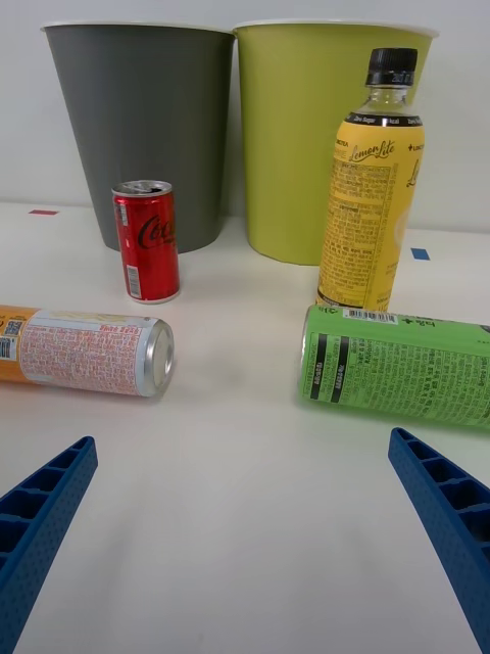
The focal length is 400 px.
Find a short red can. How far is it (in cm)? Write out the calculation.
Location: (147, 242)
Endpoints: (141, 181), (152, 301)
Span in the image = √((152 - 141)² + (301 - 181)²) = 121 px
Actual span ≈ 11.0 cm
Depth = focal length · actual span / span in the image = 400 · 11.0 / 121 = 36.4 cm
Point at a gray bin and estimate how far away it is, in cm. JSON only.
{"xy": [141, 132], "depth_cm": 40.3}
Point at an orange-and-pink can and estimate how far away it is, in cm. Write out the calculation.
Location: (89, 353)
Endpoints: (82, 388), (88, 313)
Span in the image = √((88 - 82)² + (388 - 313)²) = 75 px
Actual span ≈ 5.0 cm
Depth = focal length · actual span / span in the image = 400 · 5.0 / 75 = 26.7 cm
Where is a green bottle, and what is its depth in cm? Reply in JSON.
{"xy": [398, 363], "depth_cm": 23.1}
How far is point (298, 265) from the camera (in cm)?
46.9
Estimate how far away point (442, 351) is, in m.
0.23
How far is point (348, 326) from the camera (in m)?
0.24
